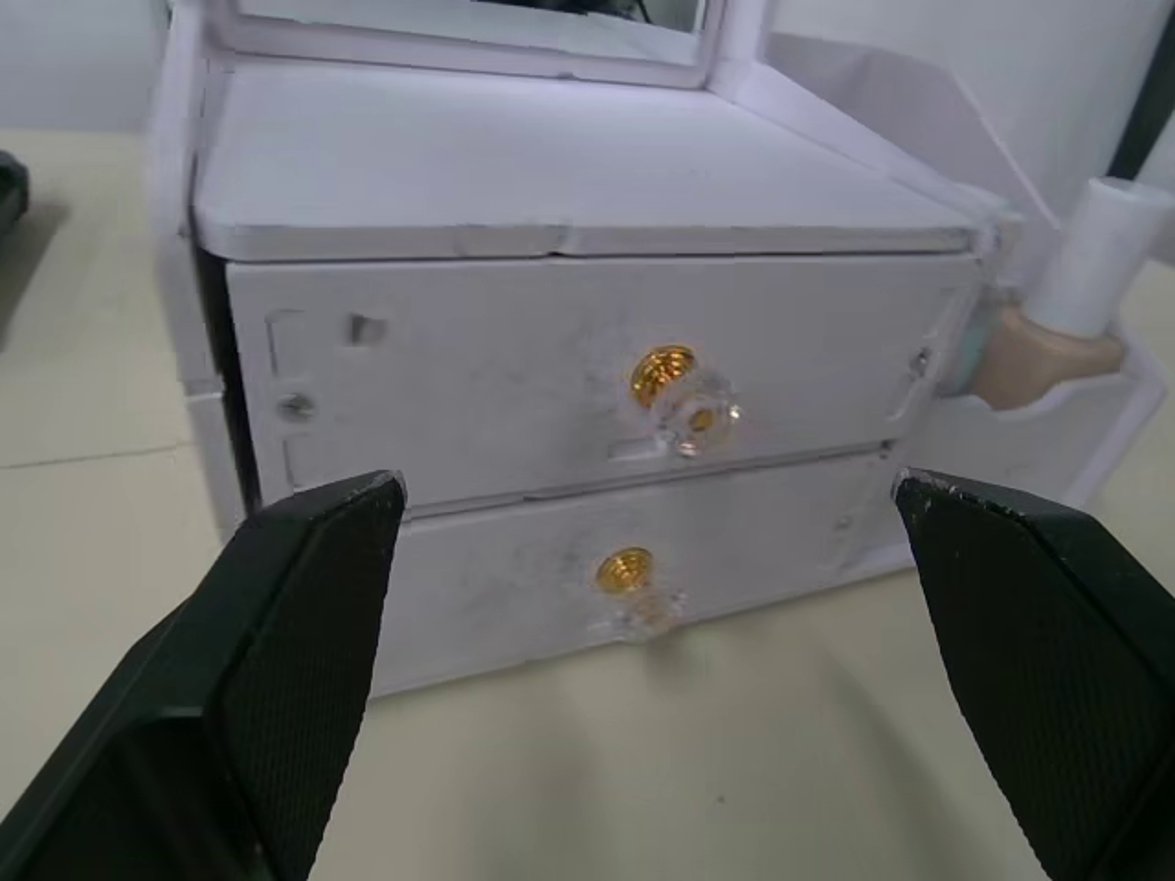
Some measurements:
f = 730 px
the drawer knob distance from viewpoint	141 mm
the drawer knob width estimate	17 mm
